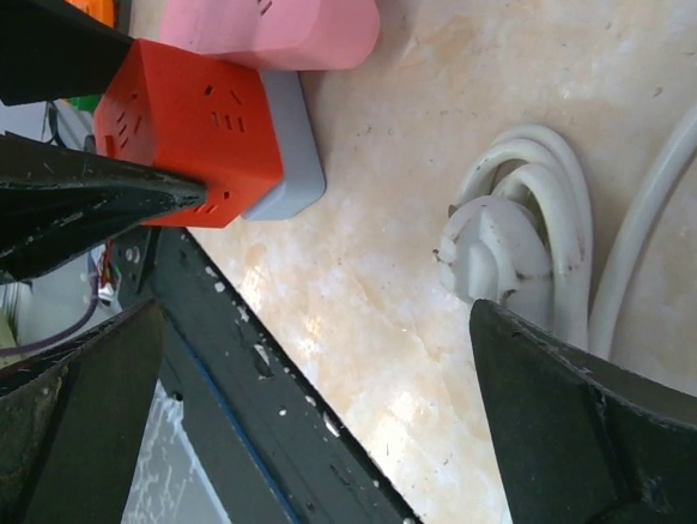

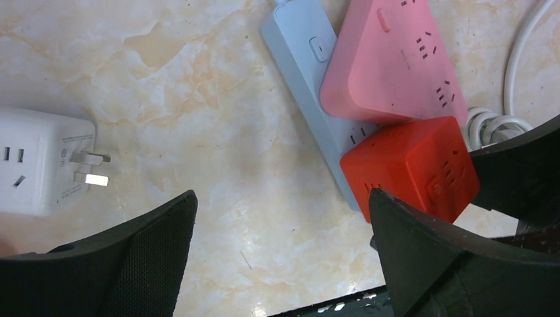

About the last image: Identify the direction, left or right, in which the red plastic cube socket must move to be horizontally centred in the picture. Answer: left
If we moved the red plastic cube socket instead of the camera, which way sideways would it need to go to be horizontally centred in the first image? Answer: right
